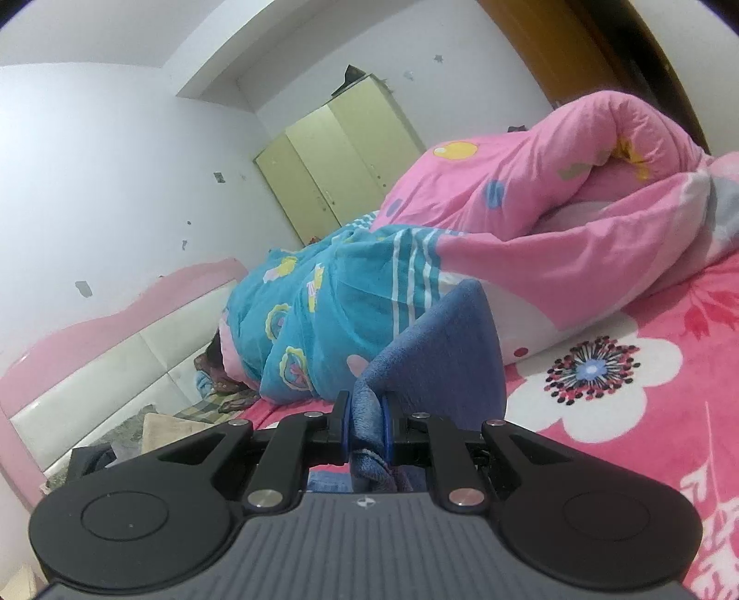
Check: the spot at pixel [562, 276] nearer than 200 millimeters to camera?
No
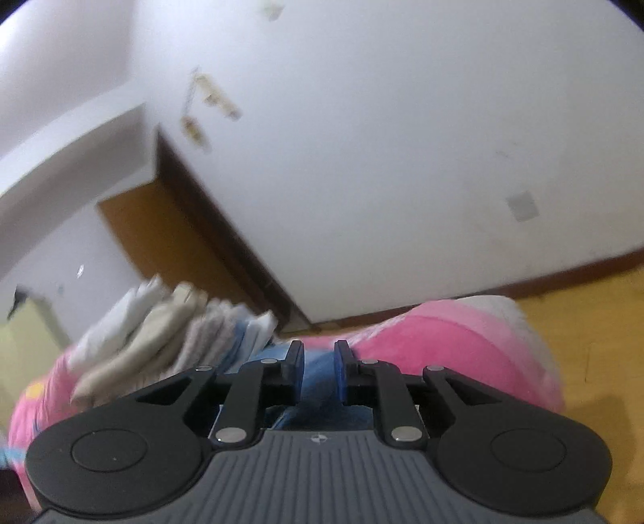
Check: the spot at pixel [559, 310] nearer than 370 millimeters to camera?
No
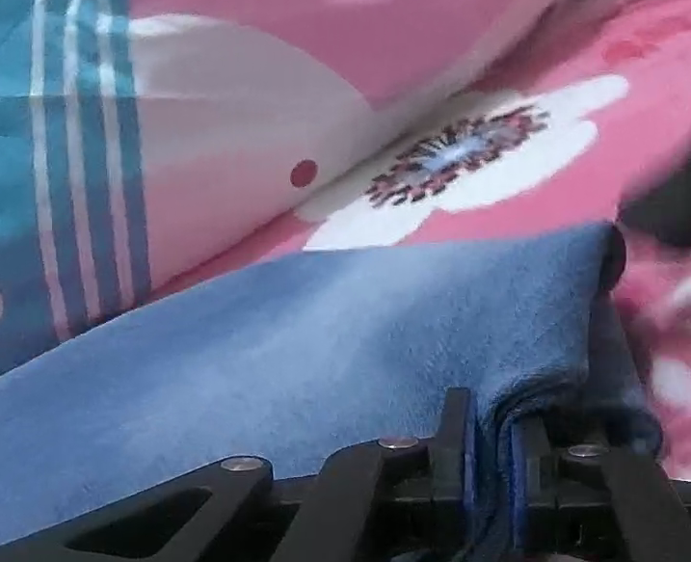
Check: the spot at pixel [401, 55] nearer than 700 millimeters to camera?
Yes
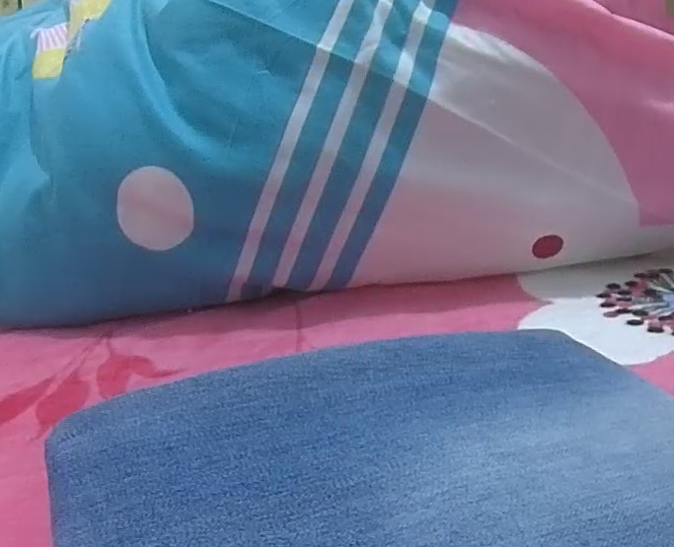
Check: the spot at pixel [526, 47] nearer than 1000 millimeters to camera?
Yes
